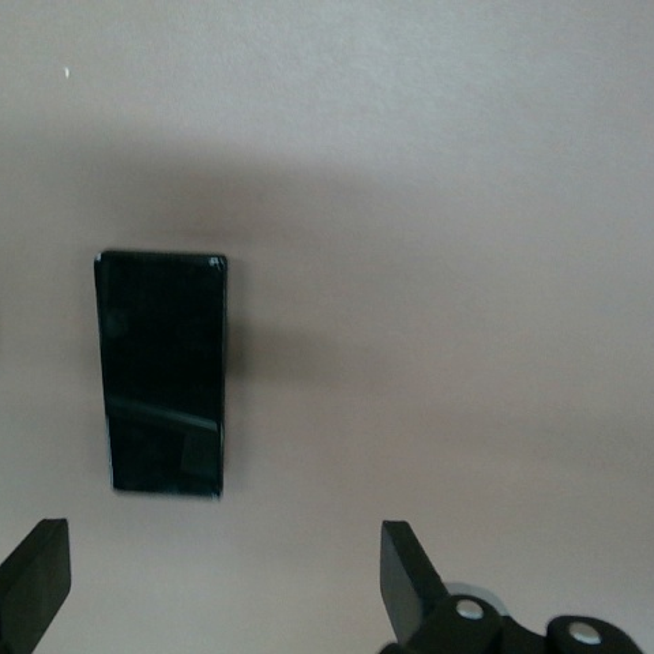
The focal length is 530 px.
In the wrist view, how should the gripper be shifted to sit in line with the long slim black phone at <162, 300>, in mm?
42 millimetres to the left, then 69 millimetres up
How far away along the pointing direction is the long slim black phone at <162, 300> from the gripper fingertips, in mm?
130 millimetres
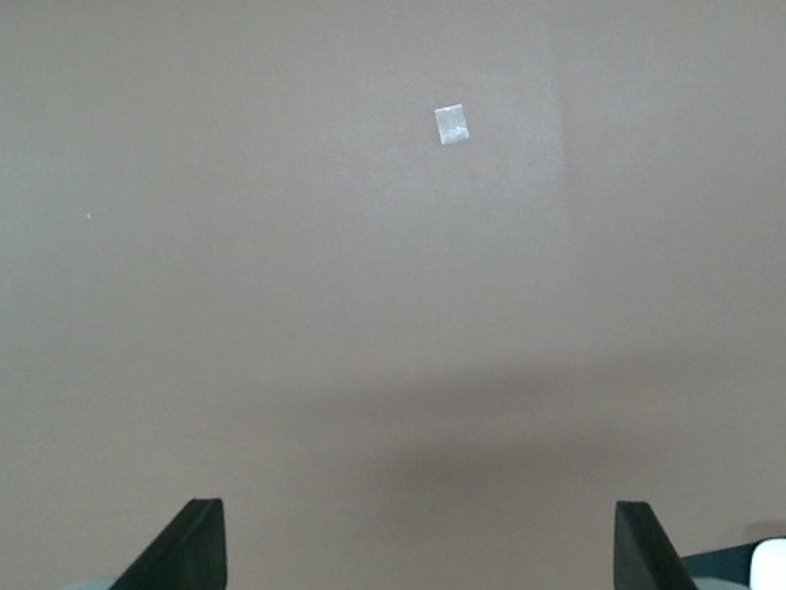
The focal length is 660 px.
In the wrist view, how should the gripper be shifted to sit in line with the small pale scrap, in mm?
0 millimetres to the right, then 152 millimetres up
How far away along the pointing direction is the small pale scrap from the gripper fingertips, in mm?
407 millimetres
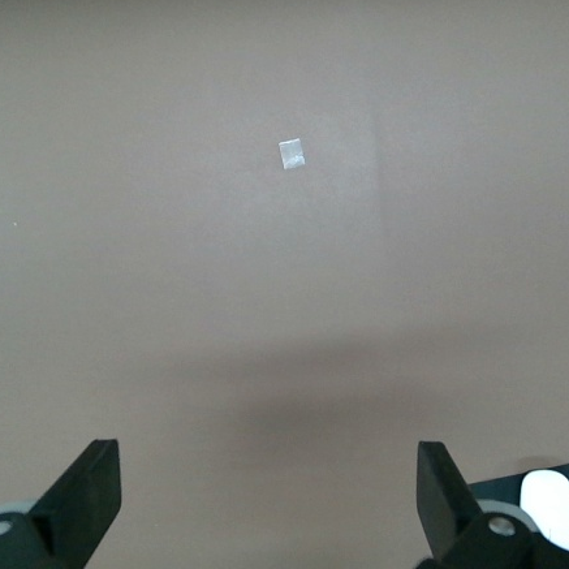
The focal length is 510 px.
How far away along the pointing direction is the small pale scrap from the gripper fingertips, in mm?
408 millimetres
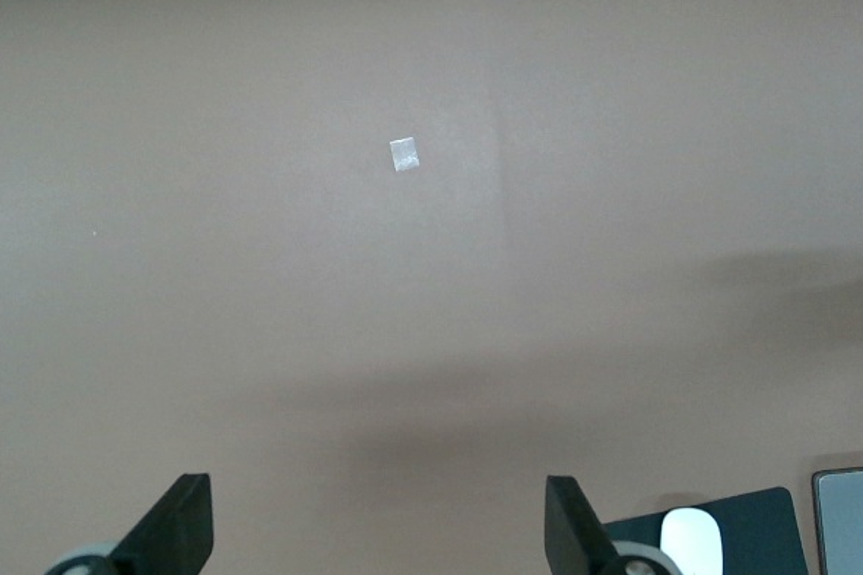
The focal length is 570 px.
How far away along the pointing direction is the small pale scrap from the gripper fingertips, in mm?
408 millimetres
